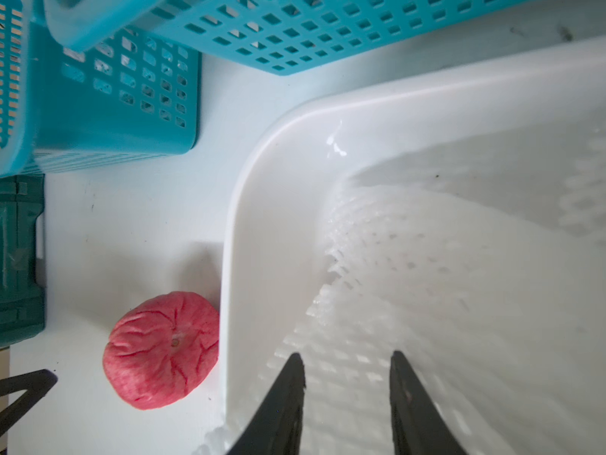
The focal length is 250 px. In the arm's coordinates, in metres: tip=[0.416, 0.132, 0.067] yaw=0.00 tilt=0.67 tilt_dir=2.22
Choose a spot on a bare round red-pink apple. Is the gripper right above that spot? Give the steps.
Bare round red-pink apple: pixel (163, 348)
Spot straight below the gripper: (382, 326)
Error right in the image ~ -0.147 m
Error up in the image ~ -0.026 m
Image right, in the arm's axes = (cos(yaw), sin(yaw)) = (cos(0.00), sin(0.00)) = (1.000, 0.000)
Image up, in the arm's axes = (-sin(yaw), cos(yaw)) = (0.000, 1.000)
Move = error right * image right + error up * image up = -0.147 * (1.000, 0.000) + (-0.026) * (0.000, 1.000) = (-0.147, -0.026) m
New position = tip + move = (0.416, 0.132) + (-0.147, -0.026) = (0.269, 0.106) m
Length of the move = sqrt((-0.147)**2 + (-0.026)**2) = 0.149 m
Lined up (within 0.02 m)? 0.149 >= 0.02, so no
